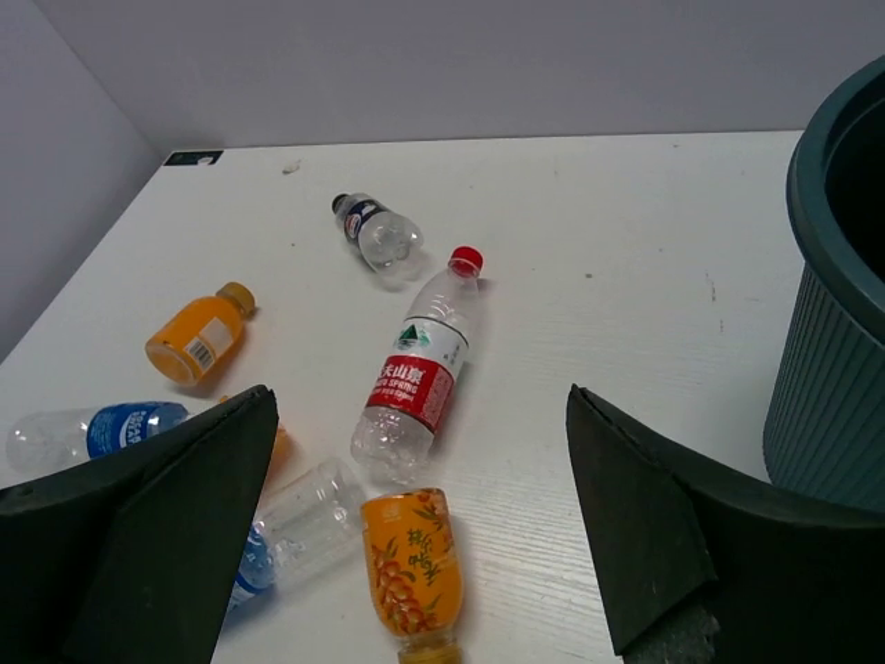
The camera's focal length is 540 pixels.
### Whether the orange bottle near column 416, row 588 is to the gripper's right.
No

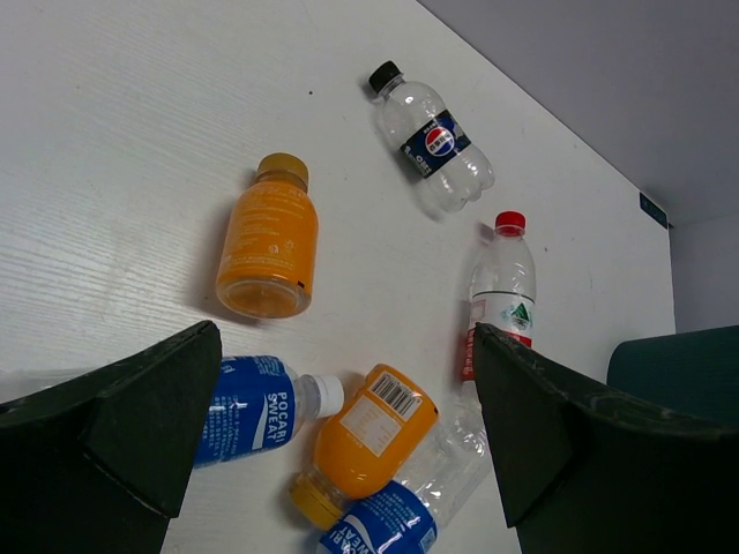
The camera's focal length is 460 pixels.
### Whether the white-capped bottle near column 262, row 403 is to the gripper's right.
No

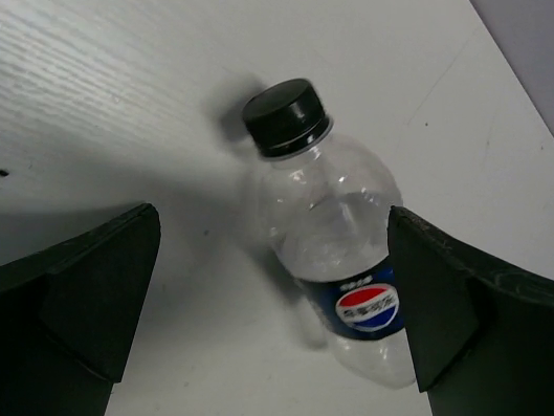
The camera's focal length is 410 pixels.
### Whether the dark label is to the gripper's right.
Yes

